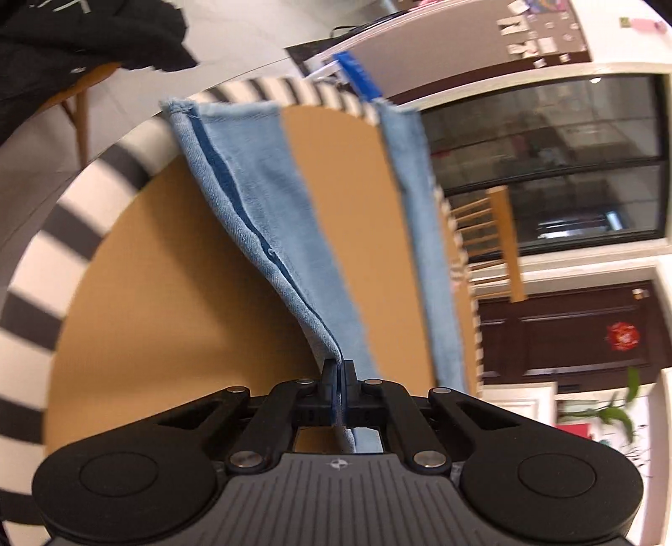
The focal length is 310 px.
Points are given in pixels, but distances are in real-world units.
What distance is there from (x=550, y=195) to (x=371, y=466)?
2.42m

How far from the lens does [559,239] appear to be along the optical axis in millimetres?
1939

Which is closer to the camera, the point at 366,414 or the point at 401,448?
the point at 401,448

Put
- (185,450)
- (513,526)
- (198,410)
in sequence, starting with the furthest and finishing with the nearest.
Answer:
(198,410)
(185,450)
(513,526)

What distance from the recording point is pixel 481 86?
1.28 m

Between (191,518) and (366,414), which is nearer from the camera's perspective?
(191,518)

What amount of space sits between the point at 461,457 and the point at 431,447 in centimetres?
1.2

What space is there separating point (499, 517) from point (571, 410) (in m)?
1.81

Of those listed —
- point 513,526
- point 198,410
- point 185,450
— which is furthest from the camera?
point 198,410

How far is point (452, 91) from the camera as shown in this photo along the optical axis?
1379 millimetres

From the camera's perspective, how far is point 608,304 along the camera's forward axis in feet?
5.46

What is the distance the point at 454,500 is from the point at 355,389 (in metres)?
0.06

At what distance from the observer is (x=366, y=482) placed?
0.178 feet

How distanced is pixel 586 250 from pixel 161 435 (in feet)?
8.29

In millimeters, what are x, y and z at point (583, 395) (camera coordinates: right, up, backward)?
(1372, -617, -1298)

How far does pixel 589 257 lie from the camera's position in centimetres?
174.8

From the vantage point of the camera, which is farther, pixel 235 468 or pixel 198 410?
pixel 198 410

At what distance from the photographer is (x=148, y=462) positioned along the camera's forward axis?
2.01 inches

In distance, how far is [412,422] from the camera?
0.248 feet

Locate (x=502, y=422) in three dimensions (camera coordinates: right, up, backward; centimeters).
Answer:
(4.6, -3.9, -7.5)

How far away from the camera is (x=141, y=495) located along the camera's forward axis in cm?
4.2

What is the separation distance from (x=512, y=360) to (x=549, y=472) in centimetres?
224.6

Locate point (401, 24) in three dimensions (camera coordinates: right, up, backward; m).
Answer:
(0.324, 1.380, -1.203)
